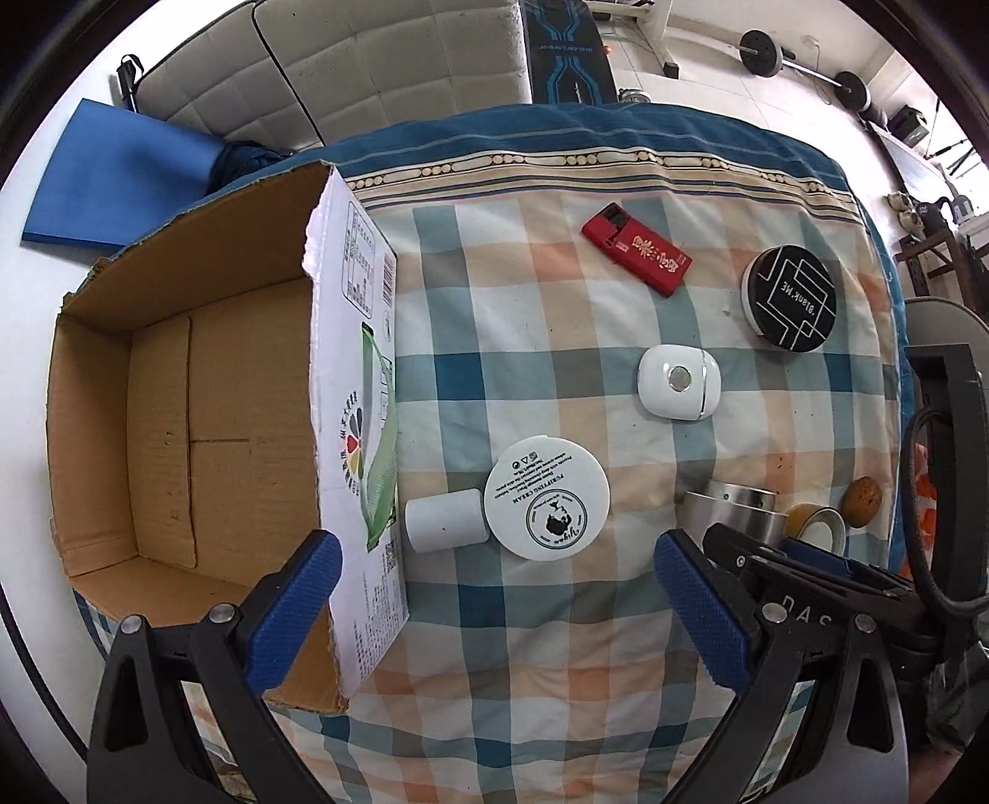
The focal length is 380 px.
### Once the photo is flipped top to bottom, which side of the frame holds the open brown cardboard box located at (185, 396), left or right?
left

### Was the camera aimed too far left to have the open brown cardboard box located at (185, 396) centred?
no

